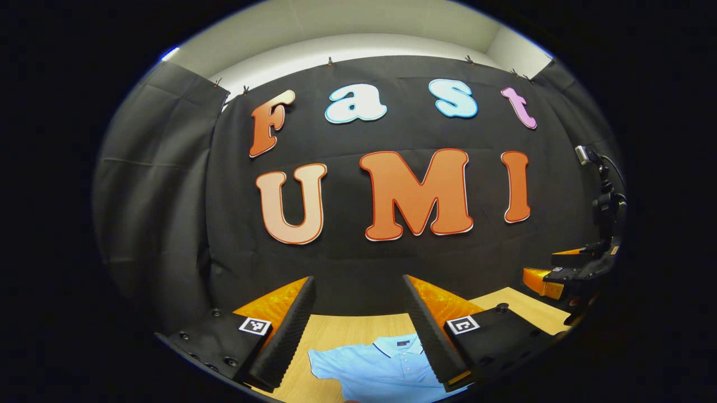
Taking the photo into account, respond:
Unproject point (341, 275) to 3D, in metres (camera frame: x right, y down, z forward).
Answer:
(-0.057, 0.291, 0.585)

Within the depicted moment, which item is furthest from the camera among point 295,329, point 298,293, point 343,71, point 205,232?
point 343,71

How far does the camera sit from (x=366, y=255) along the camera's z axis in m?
0.578

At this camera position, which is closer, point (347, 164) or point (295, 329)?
point (295, 329)

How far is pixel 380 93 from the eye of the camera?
2.067 ft

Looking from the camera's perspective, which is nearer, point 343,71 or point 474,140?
point 474,140

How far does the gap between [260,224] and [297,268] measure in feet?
0.817

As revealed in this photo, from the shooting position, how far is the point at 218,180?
65.4 cm

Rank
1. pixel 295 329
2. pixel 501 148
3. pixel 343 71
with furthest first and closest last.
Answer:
pixel 343 71, pixel 501 148, pixel 295 329

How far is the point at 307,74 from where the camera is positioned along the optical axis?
0.732 meters

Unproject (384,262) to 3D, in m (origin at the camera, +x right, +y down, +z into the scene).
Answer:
(0.091, 0.227, 0.573)

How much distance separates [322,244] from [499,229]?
0.641 meters

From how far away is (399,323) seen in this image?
501 mm

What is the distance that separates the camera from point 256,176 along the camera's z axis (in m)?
0.677

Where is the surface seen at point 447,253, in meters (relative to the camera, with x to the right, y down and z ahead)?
(0.293, 0.188, 0.512)

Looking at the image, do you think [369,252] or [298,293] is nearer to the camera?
[298,293]

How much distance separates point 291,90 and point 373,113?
50.0cm

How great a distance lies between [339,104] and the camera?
2.126ft

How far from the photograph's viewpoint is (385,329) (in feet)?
1.567

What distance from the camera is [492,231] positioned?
495 mm

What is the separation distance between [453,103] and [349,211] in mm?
666

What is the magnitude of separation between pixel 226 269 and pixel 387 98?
1092mm

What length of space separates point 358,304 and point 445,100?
996 mm
